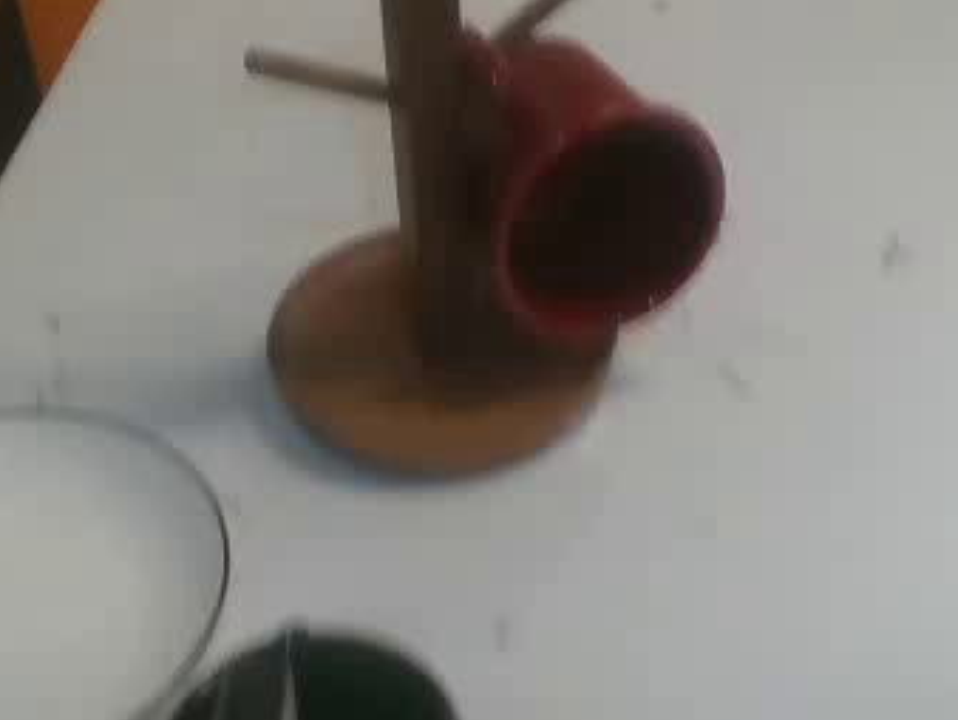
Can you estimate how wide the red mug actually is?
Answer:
3.5 in
